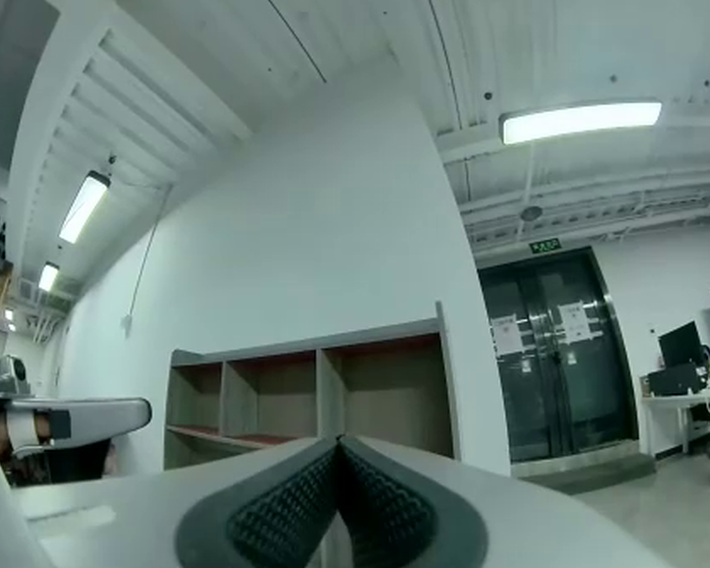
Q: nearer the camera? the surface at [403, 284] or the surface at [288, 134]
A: the surface at [403, 284]
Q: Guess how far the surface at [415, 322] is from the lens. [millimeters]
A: 583 millimeters
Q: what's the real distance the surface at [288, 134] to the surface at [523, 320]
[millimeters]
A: 3026 millimeters
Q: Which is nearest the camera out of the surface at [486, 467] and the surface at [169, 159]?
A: the surface at [486, 467]
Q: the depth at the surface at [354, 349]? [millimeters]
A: 519 millimeters
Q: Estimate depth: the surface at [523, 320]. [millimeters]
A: 2739 millimeters
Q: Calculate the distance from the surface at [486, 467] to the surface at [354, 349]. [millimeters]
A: 364 millimeters
